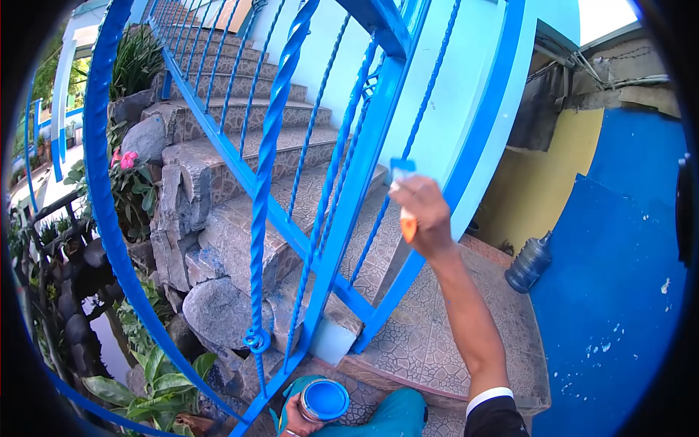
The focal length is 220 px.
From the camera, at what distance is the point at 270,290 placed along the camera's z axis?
64.7cm

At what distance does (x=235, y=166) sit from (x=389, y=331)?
83.7cm

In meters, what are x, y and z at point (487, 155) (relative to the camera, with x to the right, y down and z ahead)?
(0.998, -0.413, 1.395)

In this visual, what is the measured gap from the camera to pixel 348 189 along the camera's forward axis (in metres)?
0.415

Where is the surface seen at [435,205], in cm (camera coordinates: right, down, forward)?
(12.5, -1.0, 32.0)

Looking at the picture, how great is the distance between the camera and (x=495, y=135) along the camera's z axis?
133.3 cm

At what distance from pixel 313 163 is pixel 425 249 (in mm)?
1047

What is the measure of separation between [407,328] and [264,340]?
2.445 ft

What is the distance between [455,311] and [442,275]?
0.071 m

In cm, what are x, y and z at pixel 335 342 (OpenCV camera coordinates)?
(-5.8, 44.5, 66.6)

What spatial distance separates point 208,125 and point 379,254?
2.891ft

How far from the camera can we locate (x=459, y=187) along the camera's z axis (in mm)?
404

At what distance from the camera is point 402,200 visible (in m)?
0.334

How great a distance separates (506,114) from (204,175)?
72.88 inches

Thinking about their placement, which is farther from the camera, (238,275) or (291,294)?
(291,294)

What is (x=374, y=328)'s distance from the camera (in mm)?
613

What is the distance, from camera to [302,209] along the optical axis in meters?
0.847

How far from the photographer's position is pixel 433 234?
1.035 ft

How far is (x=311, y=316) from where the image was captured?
0.590 meters
